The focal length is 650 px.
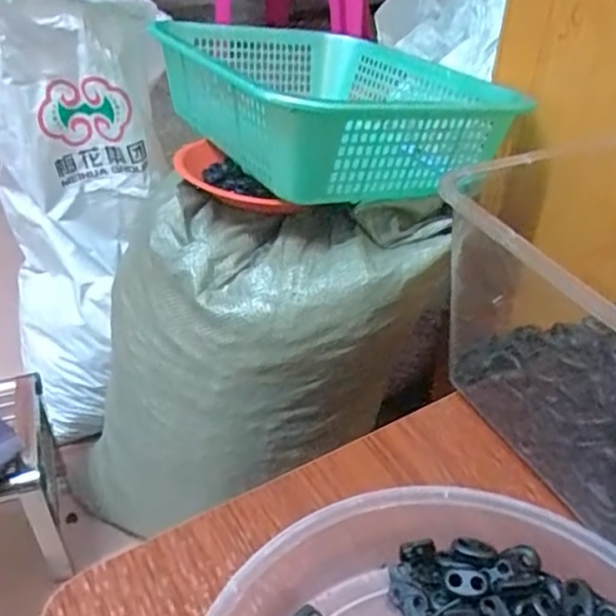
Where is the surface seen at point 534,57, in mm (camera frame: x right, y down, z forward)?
(226, -249, 645)

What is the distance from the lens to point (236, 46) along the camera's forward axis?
2.430ft

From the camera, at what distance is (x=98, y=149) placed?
2.552 ft

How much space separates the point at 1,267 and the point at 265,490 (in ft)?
6.325

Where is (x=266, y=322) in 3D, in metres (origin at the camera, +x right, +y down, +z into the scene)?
(-0.037, 0.013, 0.574)

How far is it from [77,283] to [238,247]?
0.371 metres

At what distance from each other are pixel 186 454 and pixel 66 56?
44.0cm

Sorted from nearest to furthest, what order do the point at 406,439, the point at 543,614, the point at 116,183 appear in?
1. the point at 543,614
2. the point at 406,439
3. the point at 116,183

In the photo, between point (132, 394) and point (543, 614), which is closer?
point (543, 614)

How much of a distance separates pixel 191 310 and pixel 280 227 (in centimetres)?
11.6

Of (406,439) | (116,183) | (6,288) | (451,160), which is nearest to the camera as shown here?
(406,439)

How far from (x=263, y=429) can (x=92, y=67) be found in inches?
16.78

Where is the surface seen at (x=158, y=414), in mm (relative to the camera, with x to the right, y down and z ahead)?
(-159, 113, 690)

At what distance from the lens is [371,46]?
775 millimetres

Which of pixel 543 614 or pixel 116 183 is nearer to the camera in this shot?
pixel 543 614

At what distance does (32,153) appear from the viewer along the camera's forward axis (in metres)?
0.763

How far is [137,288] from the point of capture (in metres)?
0.656

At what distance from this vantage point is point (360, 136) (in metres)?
0.528

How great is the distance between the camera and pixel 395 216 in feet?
2.006

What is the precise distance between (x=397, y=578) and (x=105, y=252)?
2.118 ft

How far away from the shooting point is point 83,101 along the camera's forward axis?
0.734 metres

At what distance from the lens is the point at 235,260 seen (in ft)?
1.975
